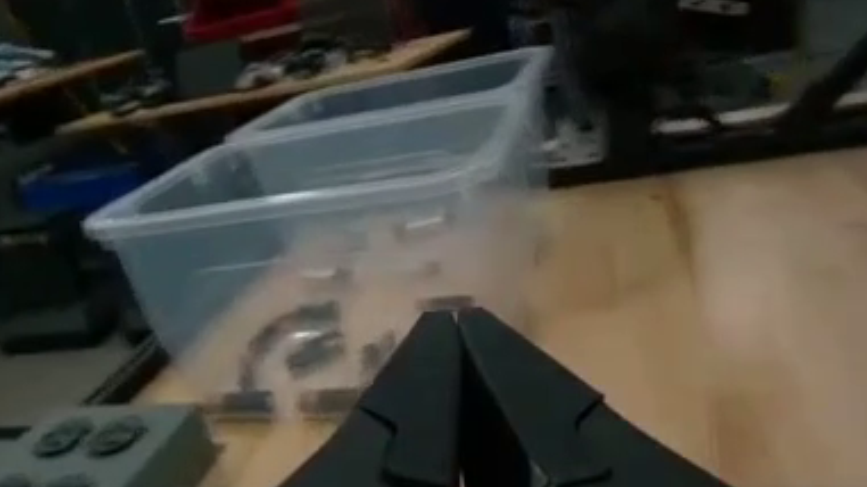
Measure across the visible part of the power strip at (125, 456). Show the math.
Actual size ≈ 11.0 cm
Edge pixels: (18, 459), (215, 454)
Apparent size = sqrt((215 - 18)^2 + (459 - 454)^2) = 197 px
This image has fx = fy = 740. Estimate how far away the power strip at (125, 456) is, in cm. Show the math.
Depth = focal length * actual size / apparent size = 740 * 11.0 / 197 = 41.3 cm
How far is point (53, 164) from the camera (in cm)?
339.7
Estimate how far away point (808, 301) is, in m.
0.45
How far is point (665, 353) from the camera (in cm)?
43.4
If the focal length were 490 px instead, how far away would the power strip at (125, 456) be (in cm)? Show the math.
Depth = focal length * actual size / apparent size = 490 * 11.0 / 197 = 27.4 cm
